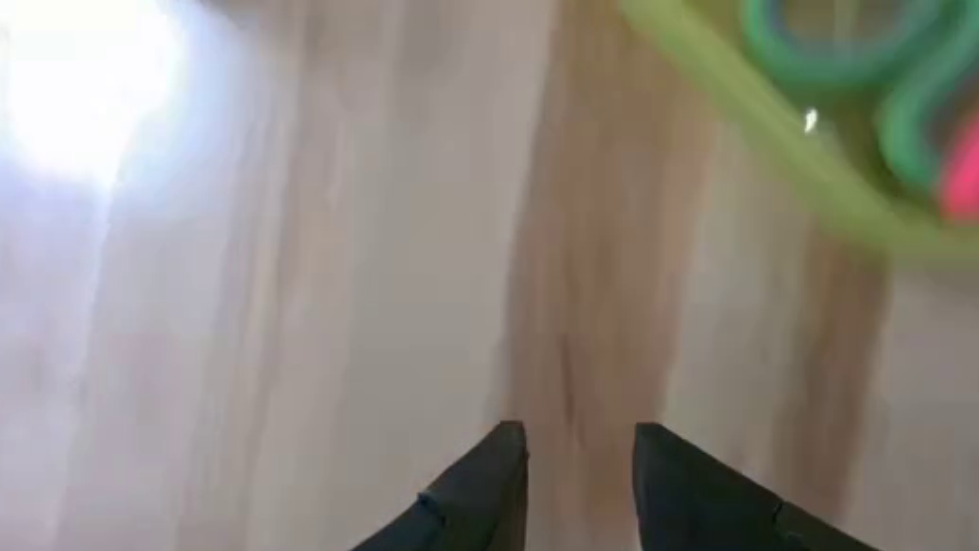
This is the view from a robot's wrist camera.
What is the projected distance from the fingertips to the scissors seen at (928, 59) along the approach direction? Report lengths in m. A rough figure will do.
Answer: 0.05 meters
I need to center on the scissors seen at (928, 59). Shift left or right?
Answer: right
As the gripper's camera sees it, which way, up or down, to aim at the scissors seen at (928, 59)?
Answer: up
